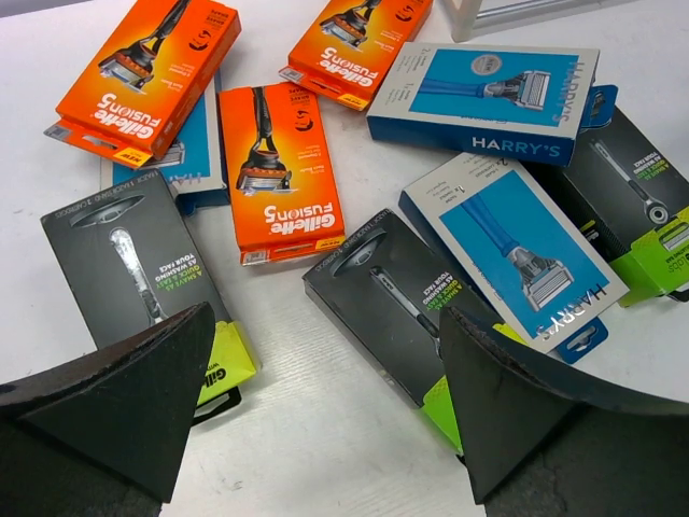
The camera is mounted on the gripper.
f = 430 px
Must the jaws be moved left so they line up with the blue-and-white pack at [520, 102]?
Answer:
nope
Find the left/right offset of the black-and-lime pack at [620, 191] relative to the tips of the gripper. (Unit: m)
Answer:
0.252 metres to the right
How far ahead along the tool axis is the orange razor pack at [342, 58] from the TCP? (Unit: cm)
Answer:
approx. 36.5 centimetres
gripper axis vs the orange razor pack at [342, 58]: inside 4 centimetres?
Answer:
nope
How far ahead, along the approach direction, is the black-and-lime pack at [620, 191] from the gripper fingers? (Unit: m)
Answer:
approx. 0.210 metres
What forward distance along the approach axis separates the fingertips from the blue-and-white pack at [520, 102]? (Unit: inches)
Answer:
approx. 10.4 inches
